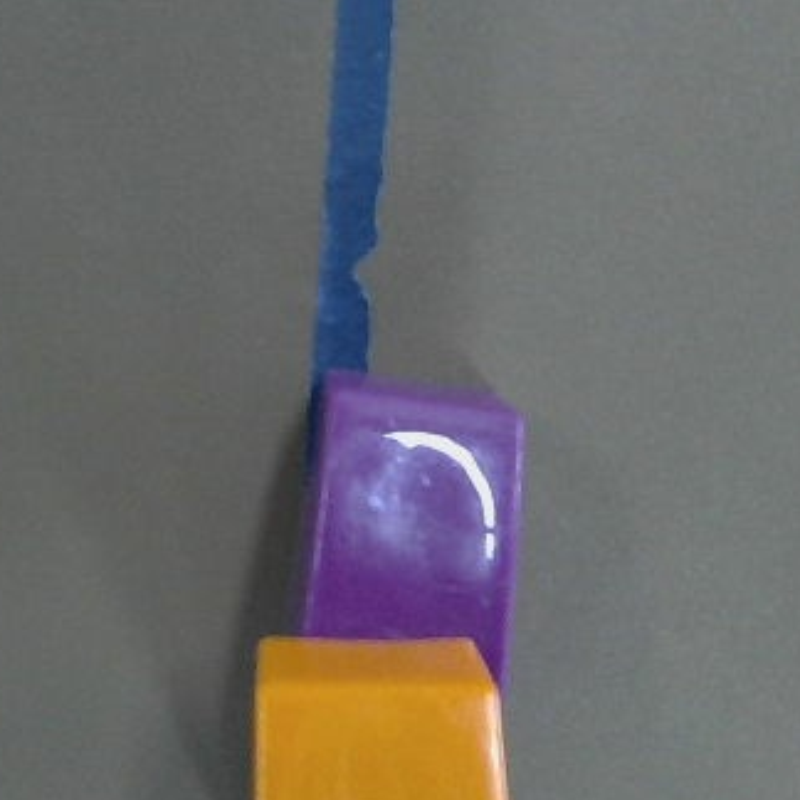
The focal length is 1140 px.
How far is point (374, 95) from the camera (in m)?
0.19
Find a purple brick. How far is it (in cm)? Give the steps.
Location: (413, 541)
Opposite edges: (312, 516), (516, 537)
Size in pixels = sqrt((516 - 312)^2 + (537 - 516)^2) = 205 px
Real size: about 3.1 cm
Distance = focal length * real size / size in pixels = 1140 * 3.1 / 205 = 17.2 cm
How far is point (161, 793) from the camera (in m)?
0.20
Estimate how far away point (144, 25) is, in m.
0.19
